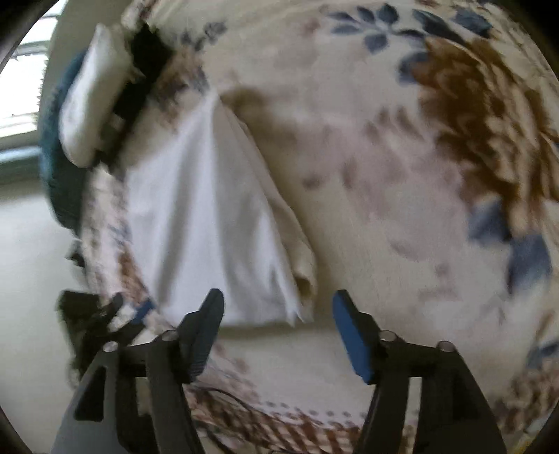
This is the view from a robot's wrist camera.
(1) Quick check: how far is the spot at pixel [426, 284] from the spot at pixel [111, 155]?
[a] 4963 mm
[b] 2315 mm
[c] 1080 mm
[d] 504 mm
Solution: [d]
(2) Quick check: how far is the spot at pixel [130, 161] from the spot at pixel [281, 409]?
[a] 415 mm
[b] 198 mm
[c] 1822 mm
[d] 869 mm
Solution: [a]
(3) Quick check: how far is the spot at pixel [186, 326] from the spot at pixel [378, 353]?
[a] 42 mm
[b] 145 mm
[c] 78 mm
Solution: [c]
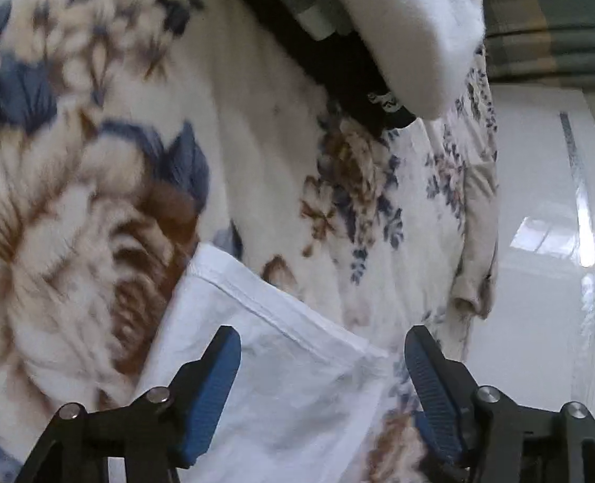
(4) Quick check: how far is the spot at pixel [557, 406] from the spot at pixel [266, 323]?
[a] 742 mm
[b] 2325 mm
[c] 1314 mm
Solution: [a]
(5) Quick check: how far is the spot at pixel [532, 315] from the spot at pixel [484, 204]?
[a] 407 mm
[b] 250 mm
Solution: [a]
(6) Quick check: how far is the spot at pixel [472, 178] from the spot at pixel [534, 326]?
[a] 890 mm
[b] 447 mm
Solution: [b]
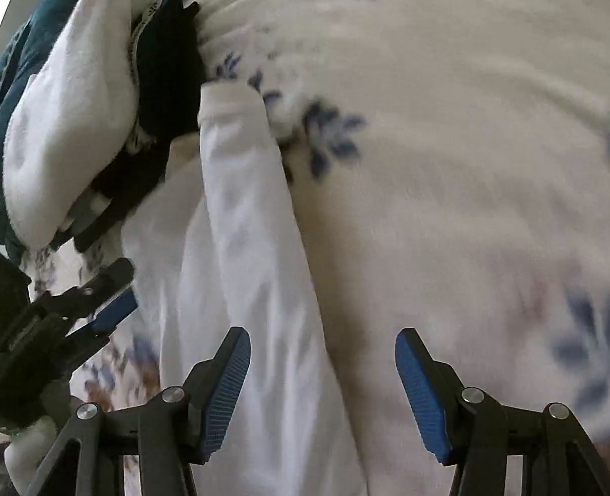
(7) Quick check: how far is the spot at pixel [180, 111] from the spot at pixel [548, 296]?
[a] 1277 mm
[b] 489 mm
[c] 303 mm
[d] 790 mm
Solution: [c]
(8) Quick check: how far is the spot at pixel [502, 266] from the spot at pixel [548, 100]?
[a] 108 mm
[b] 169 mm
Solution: [a]
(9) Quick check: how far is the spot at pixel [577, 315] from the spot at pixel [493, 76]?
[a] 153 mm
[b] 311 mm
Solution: [a]
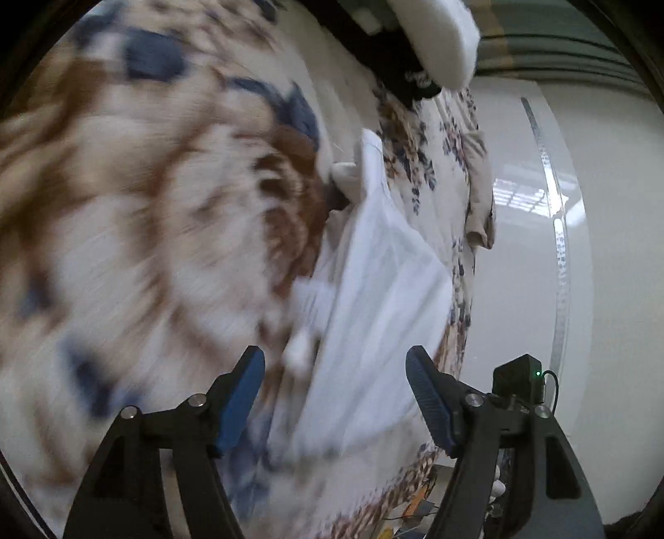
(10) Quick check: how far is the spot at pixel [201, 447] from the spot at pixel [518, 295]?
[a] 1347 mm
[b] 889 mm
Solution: [b]
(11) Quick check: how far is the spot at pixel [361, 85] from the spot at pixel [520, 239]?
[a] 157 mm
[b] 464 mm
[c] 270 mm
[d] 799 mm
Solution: [d]
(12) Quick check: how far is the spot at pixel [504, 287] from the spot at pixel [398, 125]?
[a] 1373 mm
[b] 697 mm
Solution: [b]
